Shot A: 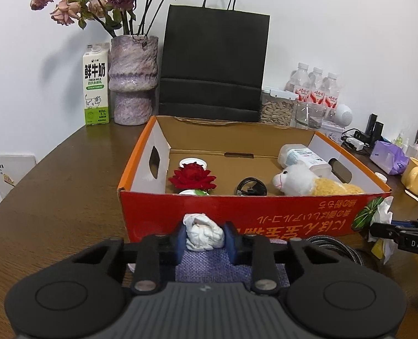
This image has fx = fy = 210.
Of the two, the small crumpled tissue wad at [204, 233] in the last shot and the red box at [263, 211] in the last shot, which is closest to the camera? The small crumpled tissue wad.
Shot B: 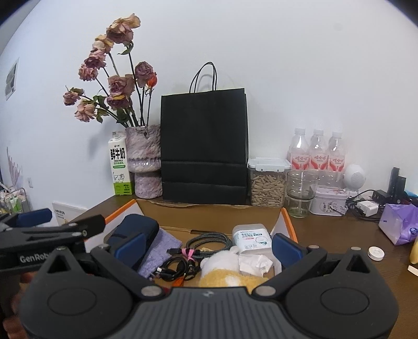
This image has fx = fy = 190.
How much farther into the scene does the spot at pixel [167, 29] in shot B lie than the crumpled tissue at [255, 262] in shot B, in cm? 26.3 cm.
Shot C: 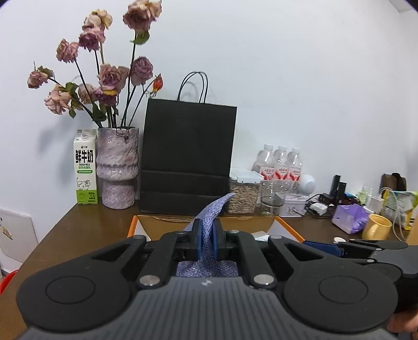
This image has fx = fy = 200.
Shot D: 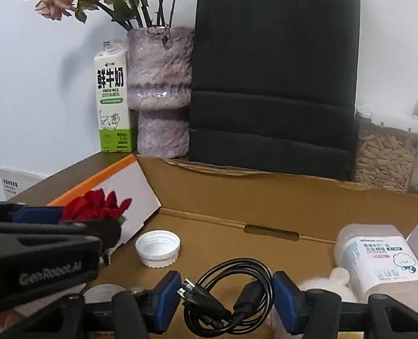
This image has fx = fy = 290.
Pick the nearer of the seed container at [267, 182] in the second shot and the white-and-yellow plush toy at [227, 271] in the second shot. The white-and-yellow plush toy.
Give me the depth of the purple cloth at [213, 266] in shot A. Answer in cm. 13.4 cm.
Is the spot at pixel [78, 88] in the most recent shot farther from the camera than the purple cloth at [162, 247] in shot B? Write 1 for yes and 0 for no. 1
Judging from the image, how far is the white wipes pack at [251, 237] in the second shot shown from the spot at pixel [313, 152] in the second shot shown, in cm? 36.0 cm.
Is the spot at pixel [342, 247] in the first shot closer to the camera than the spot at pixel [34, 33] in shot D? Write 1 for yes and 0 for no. 1
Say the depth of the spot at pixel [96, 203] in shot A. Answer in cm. 23.7 cm.
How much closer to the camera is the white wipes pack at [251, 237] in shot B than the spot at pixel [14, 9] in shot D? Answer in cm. 41.4 cm.
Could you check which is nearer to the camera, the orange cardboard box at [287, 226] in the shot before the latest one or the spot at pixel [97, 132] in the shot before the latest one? The orange cardboard box at [287, 226] in the shot before the latest one.
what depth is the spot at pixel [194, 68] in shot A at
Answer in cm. 45.6 cm.
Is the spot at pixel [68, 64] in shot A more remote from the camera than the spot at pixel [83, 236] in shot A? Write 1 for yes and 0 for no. 1
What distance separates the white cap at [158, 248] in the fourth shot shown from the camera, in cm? 25.6 cm.
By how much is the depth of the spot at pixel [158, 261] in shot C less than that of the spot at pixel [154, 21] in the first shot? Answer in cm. 39.8 cm.
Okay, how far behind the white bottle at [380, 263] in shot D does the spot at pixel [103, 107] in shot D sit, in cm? 37.6 cm.
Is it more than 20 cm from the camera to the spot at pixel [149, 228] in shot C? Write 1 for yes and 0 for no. 1
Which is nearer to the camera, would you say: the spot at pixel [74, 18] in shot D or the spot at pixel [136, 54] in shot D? The spot at pixel [136, 54] in shot D.
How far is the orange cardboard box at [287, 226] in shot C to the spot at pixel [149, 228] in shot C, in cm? 30.1 cm.
